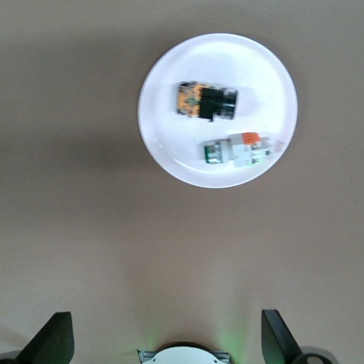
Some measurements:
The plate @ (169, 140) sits 0.28 m from the gripper's fingertips.
